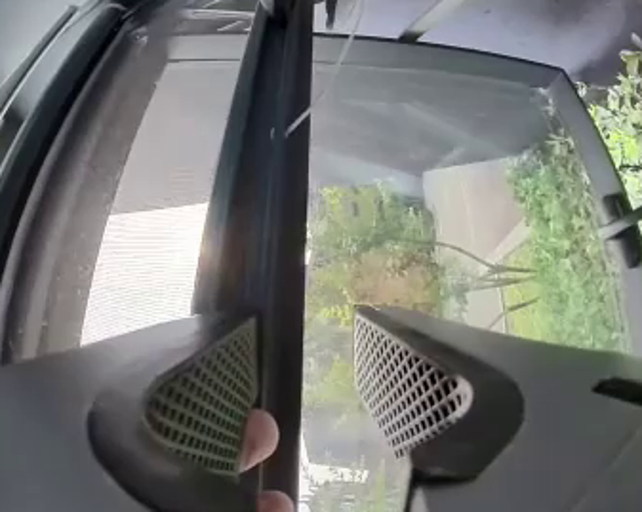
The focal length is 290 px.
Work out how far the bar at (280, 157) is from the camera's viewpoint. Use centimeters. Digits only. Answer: 12.9
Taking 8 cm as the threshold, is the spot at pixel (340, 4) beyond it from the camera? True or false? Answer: True.
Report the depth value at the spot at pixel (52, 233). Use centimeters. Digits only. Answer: 23.9
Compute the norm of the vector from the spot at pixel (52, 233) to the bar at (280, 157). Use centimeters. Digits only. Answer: 28.6
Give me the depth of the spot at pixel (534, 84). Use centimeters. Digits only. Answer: 41.7
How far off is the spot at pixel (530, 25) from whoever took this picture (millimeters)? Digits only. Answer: 358
